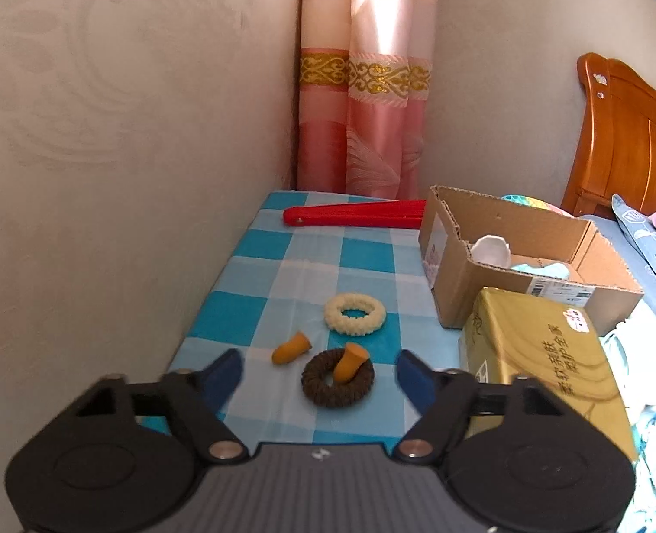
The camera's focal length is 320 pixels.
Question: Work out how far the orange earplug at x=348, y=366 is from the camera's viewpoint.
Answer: The depth is 19.5 cm.

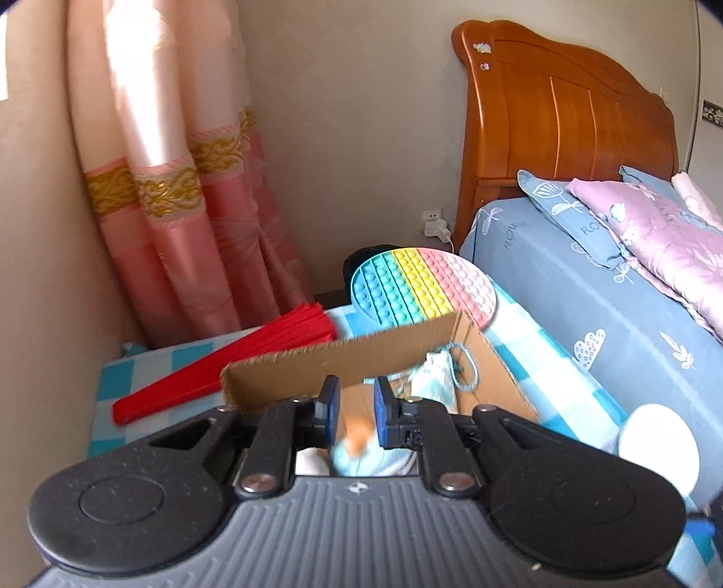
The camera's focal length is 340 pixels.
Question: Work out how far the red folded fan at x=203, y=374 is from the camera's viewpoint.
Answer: The depth is 32.9 cm.

